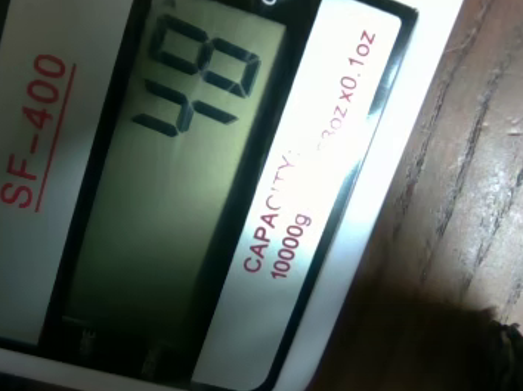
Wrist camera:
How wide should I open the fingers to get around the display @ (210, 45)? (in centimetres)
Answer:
1.9 centimetres
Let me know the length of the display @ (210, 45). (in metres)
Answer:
0.053 metres
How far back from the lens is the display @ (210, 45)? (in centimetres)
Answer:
7.0 centimetres
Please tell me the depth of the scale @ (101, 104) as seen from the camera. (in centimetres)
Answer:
7.0 centimetres
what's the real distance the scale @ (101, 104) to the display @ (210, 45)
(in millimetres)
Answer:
18 millimetres
